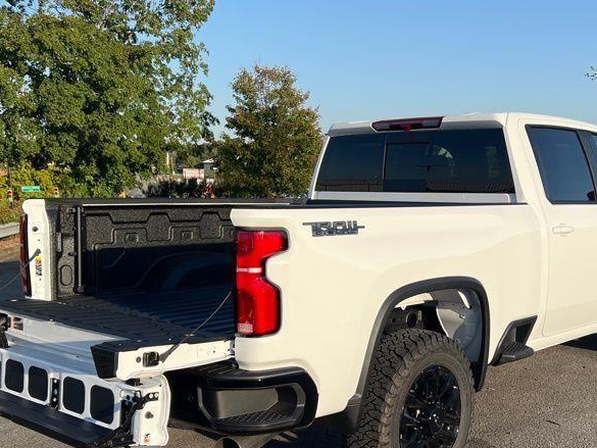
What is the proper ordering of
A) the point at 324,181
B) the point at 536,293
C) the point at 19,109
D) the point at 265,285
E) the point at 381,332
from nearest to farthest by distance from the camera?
the point at 265,285
the point at 381,332
the point at 536,293
the point at 324,181
the point at 19,109

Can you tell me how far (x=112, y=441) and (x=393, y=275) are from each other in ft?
4.72

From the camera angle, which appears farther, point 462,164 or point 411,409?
point 462,164

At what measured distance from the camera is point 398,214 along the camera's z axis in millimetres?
3493

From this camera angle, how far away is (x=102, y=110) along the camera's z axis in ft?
95.5

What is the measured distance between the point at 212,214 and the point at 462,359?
7.34 ft

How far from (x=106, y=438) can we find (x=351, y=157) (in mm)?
3045

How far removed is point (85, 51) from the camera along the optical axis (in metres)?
28.2

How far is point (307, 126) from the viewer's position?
2578cm

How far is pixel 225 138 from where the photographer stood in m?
26.7

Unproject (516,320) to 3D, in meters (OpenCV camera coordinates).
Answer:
(1.30, 0.58, 4.31)

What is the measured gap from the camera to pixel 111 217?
4.66 m

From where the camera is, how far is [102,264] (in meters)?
4.69

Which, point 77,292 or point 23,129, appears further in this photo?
point 23,129

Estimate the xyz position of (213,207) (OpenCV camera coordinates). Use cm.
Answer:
(-59, -11, 527)

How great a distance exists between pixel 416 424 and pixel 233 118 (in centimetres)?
2319

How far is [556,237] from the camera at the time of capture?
4549 mm

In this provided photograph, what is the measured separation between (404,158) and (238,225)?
246 centimetres

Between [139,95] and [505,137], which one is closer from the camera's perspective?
[505,137]

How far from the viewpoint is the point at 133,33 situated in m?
34.4

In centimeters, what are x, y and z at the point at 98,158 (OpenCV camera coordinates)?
(-792, -256, 3011)

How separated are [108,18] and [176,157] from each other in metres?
6.64

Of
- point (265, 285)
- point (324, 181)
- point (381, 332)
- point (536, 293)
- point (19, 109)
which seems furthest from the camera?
point (19, 109)
